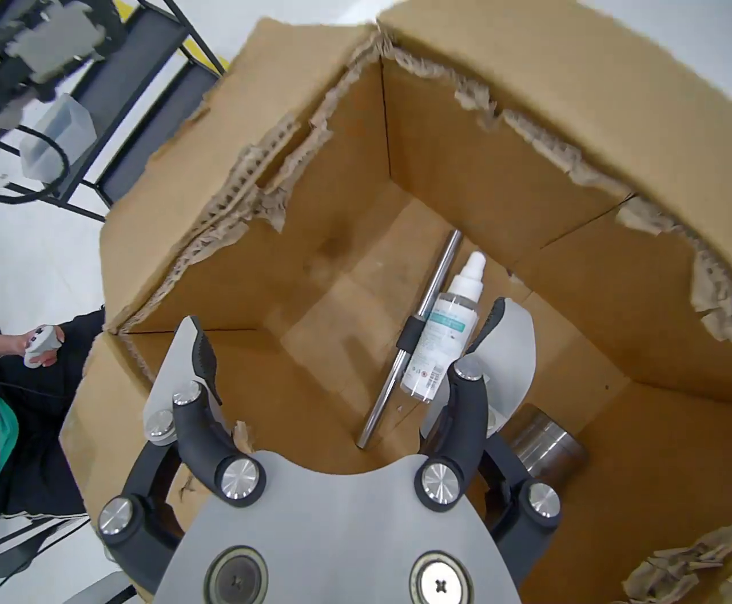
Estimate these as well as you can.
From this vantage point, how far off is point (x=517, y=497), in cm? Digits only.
6.6

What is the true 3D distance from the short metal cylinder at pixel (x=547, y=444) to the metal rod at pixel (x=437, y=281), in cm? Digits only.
15.8

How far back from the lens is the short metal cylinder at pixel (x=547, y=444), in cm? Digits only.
19.6

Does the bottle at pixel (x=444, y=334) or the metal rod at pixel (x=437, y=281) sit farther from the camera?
metal rod

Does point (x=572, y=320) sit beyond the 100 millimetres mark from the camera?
Yes.

